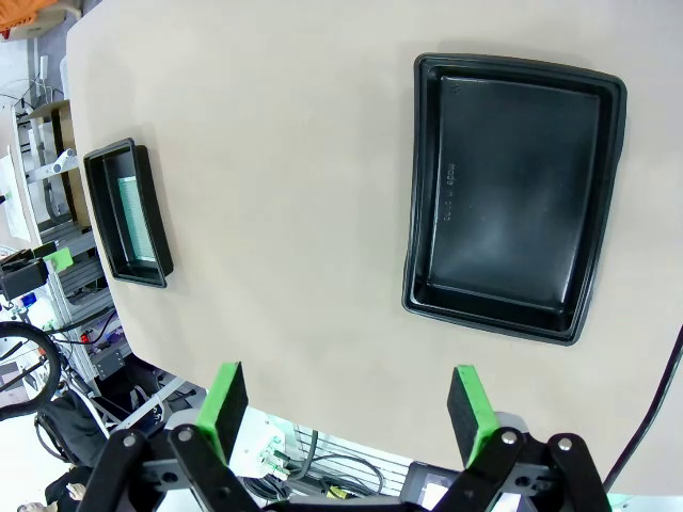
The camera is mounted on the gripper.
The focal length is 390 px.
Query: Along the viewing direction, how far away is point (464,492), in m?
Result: 0.07 m
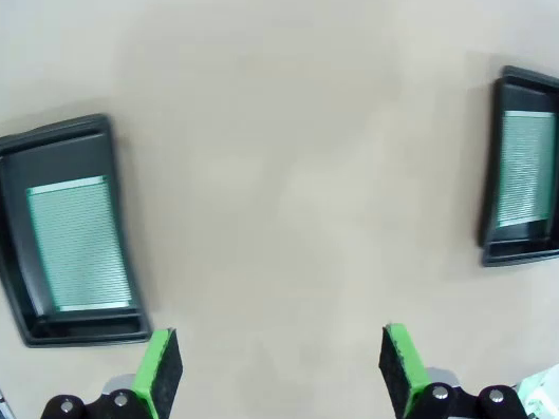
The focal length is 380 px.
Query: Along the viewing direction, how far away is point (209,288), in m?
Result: 0.33 m
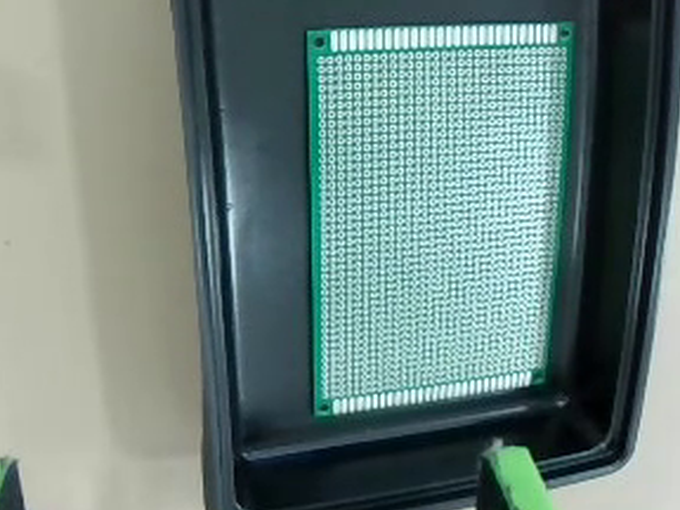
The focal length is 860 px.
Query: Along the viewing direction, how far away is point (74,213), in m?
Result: 0.22 m
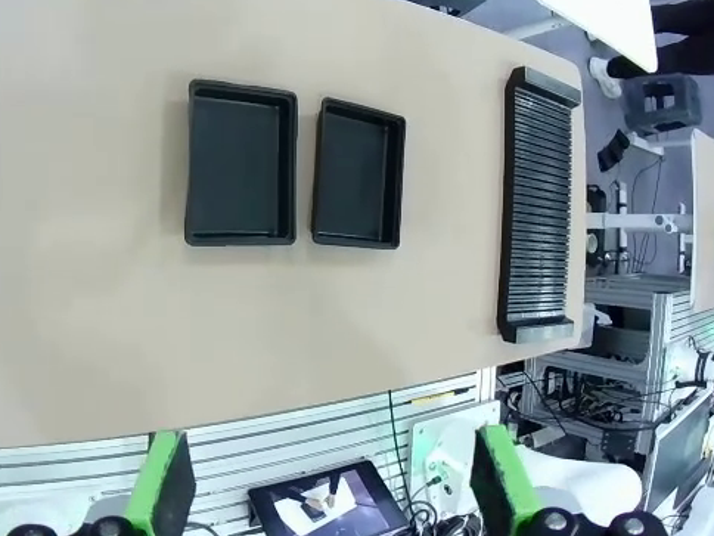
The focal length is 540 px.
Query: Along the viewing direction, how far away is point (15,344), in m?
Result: 0.49 m
